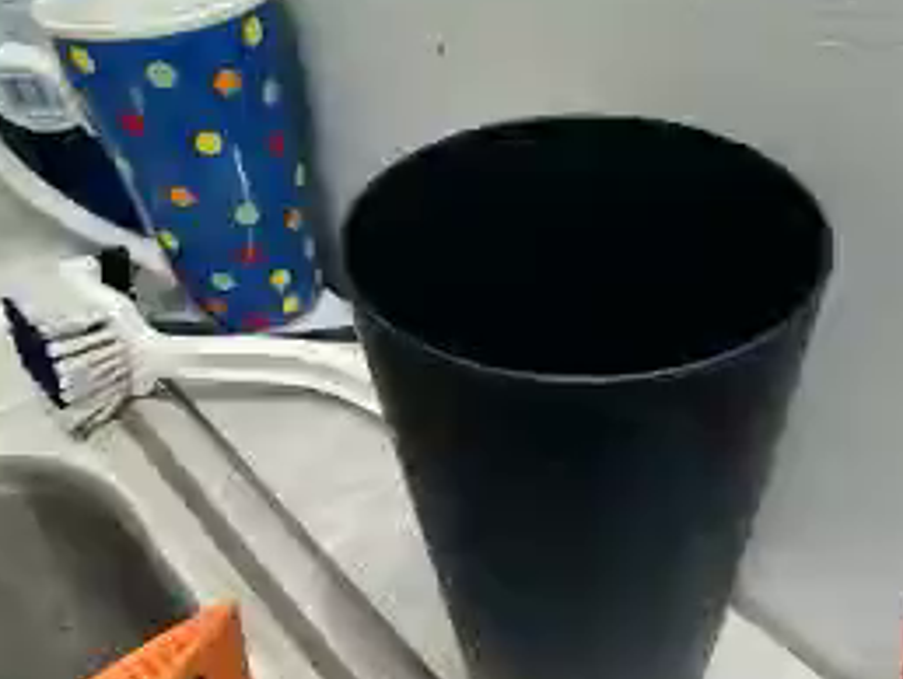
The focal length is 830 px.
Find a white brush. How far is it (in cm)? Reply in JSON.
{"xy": [229, 355], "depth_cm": 34.3}
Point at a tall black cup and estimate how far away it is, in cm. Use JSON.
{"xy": [589, 484], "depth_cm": 14.5}
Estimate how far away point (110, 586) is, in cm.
34.5
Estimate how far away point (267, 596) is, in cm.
29.3
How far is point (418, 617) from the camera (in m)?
0.286
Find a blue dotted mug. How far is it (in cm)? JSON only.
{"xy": [201, 134], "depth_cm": 32.3}
